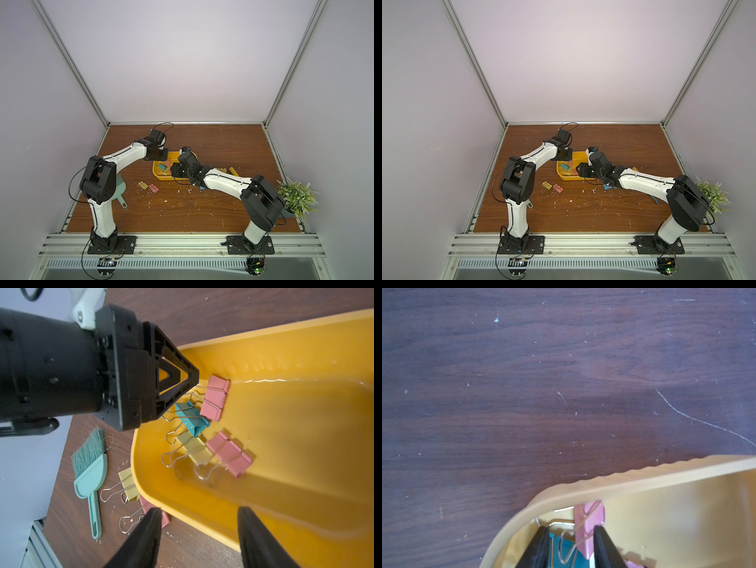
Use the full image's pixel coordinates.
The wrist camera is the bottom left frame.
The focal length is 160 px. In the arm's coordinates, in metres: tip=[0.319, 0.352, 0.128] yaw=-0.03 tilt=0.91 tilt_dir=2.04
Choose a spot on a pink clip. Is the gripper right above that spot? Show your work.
Pink clip: at (215, 397)
Spot straight below the gripper: (241, 499)
Gap right in the image ≈ -0.021 m
Gap up in the image ≈ 0.116 m
Image right, in the arm's axes = (cos(yaw), sin(yaw)) = (cos(-0.03), sin(-0.03)) = (1.000, -0.030)
Image up, in the arm's axes = (-sin(yaw), cos(yaw)) = (0.030, 1.000)
Move = gap right × image right + gap up × image up = -0.021 × (1.000, -0.030) + 0.116 × (0.030, 1.000) = (-0.018, 0.117) m
Target = tip + move = (0.319, 0.352) + (-0.018, 0.117) = (0.301, 0.469) m
Distance to move = √((-0.018)² + 0.117²) = 0.118 m
Lined up (within 0.02 m)? 0.118 ≥ 0.02, so no
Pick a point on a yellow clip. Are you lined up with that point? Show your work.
Yellow clip: at (194, 446)
Spot straight below the gripper: (241, 499)
Gap right in the image ≈ -0.053 m
Gap up in the image ≈ 0.059 m
Image right, in the arm's axes = (cos(yaw), sin(yaw)) = (cos(-0.03), sin(-0.03)) = (1.000, -0.030)
Image up, in the arm's axes = (-sin(yaw), cos(yaw)) = (0.030, 1.000)
Move = gap right × image right + gap up × image up = -0.053 × (1.000, -0.030) + 0.059 × (0.030, 1.000) = (-0.051, 0.061) m
Target = tip + move = (0.319, 0.352) + (-0.051, 0.061) = (0.268, 0.413) m
Distance to move = √((-0.051)² + 0.061²) = 0.080 m
Lined up (within 0.02 m)? 0.080 ≥ 0.02, so no
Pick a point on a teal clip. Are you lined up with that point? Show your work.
Teal clip: at (193, 418)
Spot straight below the gripper: (241, 499)
Gap right in the image ≈ -0.053 m
Gap up in the image ≈ 0.094 m
Image right, in the arm's axes = (cos(yaw), sin(yaw)) = (cos(-0.03), sin(-0.03)) = (1.000, -0.030)
Image up, in the arm's axes = (-sin(yaw), cos(yaw)) = (0.030, 1.000)
Move = gap right × image right + gap up × image up = -0.053 × (1.000, -0.030) + 0.094 × (0.030, 1.000) = (-0.050, 0.096) m
Target = tip + move = (0.319, 0.352) + (-0.050, 0.096) = (0.269, 0.448) m
Distance to move = √((-0.050)² + 0.096²) = 0.108 m
Lined up (within 0.02 m)? 0.108 ≥ 0.02, so no
